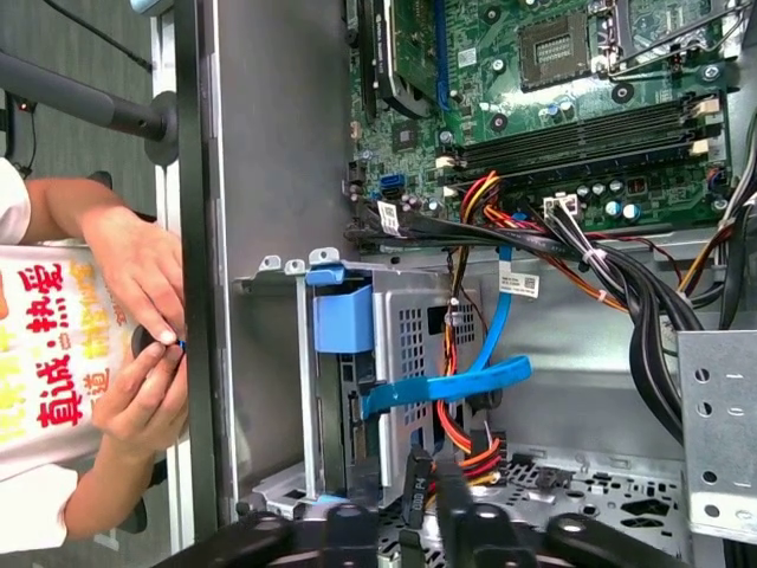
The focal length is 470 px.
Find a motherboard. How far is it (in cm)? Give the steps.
Position in the image: (589, 101)
Edges: (351, 115), (726, 115)
Span in pixels = 726 - 351 = 375 px
Actual span ≈ 24.8 cm
Distance = focal length × actual span / span in pixels = 470 × 24.8 / 375 = 31.1 cm
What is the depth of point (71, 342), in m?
0.668
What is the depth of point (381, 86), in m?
0.286
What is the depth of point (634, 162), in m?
0.259
